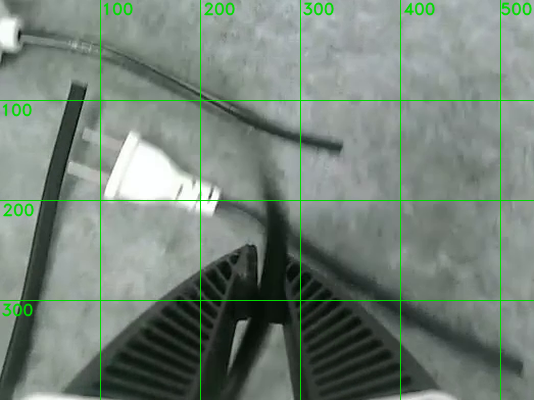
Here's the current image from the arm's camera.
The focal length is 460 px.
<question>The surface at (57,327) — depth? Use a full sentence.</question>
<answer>Along the camera's viewing axis, the surface at (57,327) is 16.3 centimeters out.</answer>
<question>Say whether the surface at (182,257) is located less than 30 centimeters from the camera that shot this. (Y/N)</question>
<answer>Y</answer>
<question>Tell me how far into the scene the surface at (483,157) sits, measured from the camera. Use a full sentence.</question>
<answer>The surface at (483,157) appears at a camera distance of 19.1 centimeters.</answer>
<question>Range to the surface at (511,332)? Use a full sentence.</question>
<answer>Along the camera's viewing axis, the surface at (511,332) is 17.4 centimeters out.</answer>
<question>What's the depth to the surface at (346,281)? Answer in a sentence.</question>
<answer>The distance from the camera to the surface at (346,281) comes out to 17.3 centimeters.</answer>
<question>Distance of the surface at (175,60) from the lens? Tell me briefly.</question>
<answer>The surface at (175,60) sits 19.1 centimeters from the camera.</answer>
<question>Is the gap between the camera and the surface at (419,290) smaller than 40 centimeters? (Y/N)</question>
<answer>Y</answer>
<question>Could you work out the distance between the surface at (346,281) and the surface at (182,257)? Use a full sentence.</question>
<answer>The vector from the surface at (346,281) to the surface at (182,257) has a length of 6.2 centimeters.</answer>
